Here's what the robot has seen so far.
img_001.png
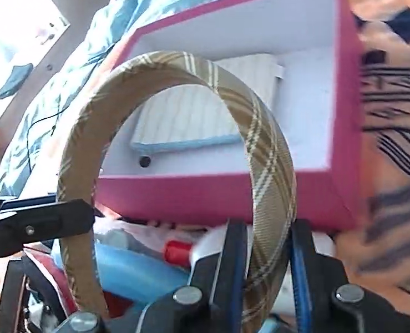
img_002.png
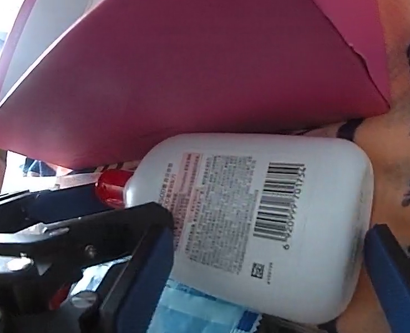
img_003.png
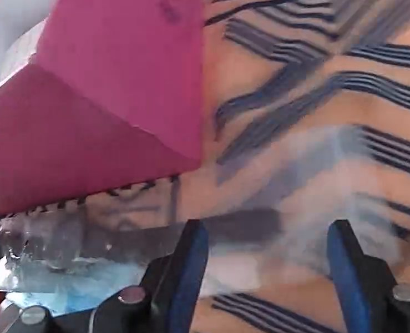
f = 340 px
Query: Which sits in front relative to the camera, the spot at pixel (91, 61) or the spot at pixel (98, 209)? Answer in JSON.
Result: {"value": "spot at pixel (91, 61)"}
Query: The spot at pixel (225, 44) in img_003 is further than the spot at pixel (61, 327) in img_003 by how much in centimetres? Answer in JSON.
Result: {"value_cm": 12.5}
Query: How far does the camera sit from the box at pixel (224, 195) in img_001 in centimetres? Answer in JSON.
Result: {"value_cm": 26.3}
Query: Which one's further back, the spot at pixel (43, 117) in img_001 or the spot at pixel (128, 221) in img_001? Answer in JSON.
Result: {"value": "spot at pixel (43, 117) in img_001"}
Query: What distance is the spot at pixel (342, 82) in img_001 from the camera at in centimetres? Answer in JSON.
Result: {"value_cm": 23.8}
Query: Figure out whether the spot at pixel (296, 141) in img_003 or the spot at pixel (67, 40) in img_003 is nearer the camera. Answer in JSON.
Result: {"value": "spot at pixel (67, 40) in img_003"}
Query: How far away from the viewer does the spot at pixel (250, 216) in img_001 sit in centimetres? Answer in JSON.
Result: {"value_cm": 28.7}
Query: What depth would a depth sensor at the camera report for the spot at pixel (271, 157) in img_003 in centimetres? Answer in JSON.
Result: {"value_cm": 15.7}
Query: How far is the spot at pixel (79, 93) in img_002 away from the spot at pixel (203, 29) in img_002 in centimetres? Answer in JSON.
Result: {"value_cm": 7.4}
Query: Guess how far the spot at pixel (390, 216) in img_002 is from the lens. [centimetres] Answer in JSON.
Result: {"value_cm": 11.3}
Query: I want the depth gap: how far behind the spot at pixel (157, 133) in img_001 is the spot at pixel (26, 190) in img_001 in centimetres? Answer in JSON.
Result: {"value_cm": 19.6}
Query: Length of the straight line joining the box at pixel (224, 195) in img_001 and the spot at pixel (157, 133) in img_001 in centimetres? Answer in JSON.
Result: {"value_cm": 19.3}
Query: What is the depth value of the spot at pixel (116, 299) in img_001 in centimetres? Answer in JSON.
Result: {"value_cm": 30.5}
